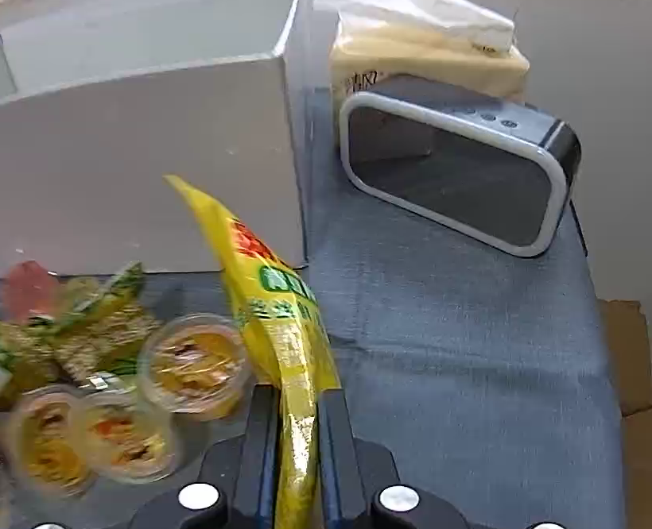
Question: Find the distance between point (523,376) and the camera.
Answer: around 20.7 cm

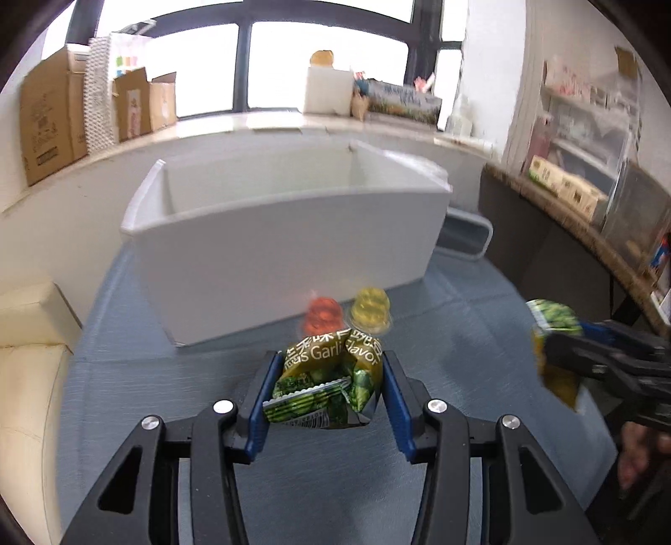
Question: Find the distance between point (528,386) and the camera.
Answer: around 19.4 cm

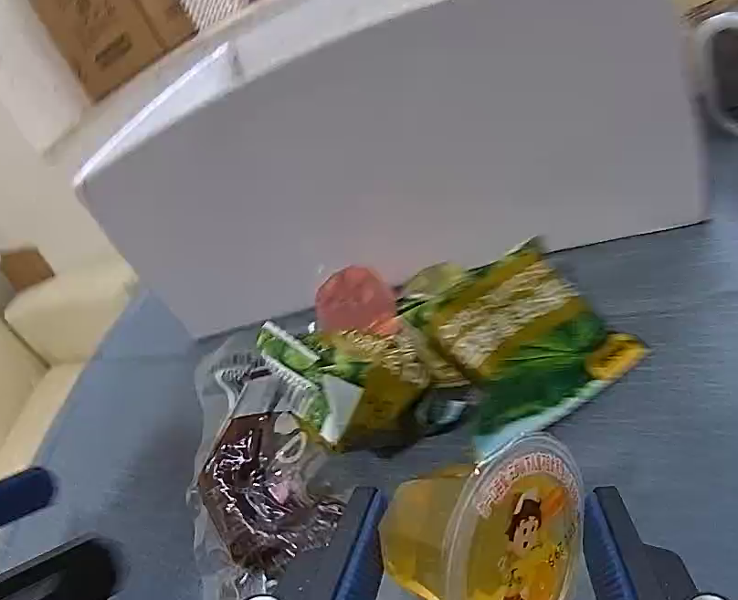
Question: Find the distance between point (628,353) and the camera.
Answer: around 17.4 cm

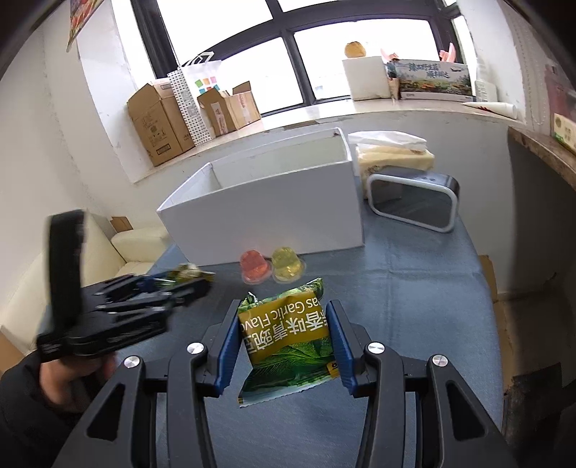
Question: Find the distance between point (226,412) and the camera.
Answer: around 16.4 cm

